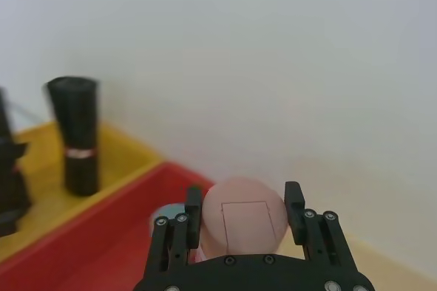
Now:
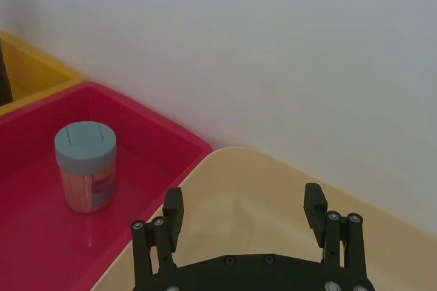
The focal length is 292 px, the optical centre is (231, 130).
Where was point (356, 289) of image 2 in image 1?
on the gripper
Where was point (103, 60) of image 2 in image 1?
[178, 143]
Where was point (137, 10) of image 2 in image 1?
[212, 104]
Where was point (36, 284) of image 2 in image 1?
out of view
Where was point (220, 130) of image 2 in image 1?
hidden
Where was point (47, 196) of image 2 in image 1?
[133, 270]
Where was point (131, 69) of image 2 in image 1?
[202, 150]
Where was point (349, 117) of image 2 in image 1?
[413, 201]
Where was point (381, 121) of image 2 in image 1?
out of view
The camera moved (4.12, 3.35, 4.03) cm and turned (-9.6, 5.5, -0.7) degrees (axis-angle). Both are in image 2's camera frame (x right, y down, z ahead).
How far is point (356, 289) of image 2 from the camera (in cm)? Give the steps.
Match in image 1: it moves with the camera, so can't triangulate
Estimated depth ≈ 9.8 cm
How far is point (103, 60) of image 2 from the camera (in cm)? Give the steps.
Match in image 1: (178, 143)
Lens distortion: small
With the camera's turn undone = (178, 143) rotated by (9.6, -5.5, 0.7) degrees = (148, 93)
Shift in x = 148 − 103 = 45 px
Pixels from centre = 148 − 231 = -83 px
Depth = (focal length × move right − pixels from centre × move ahead) / shift = (292 × 4.12 − (-83) × 4.03) / 45 = (1203.04 − (-334.49)) / 45 = 1537.53 / 45 = 34.2 cm
